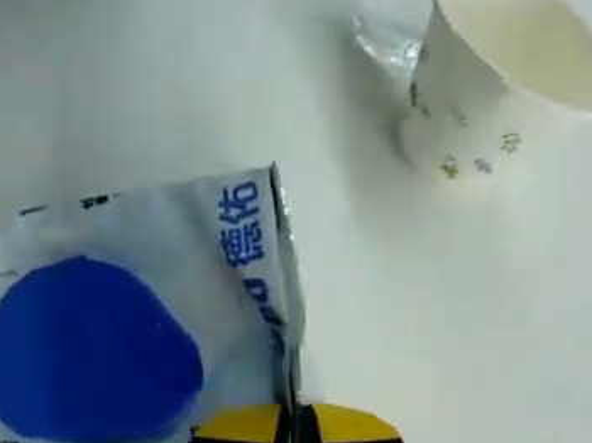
The point at column 349, row 345 lies at roughly 12.7 centimeters from the camera.
Looking through the camera, the point at column 175, row 141 is about 15.2 centimeters away.
The 3D distance between the point at column 349, row 345 and the point at column 178, row 14 comes to 20.0 centimeters.
Depth-wise, the point at column 178, row 14 exceeds the point at column 269, row 164 by 3.2 centimeters.
Along the camera's viewing axis, the point at column 271, row 2 is 18.4 centimeters out.
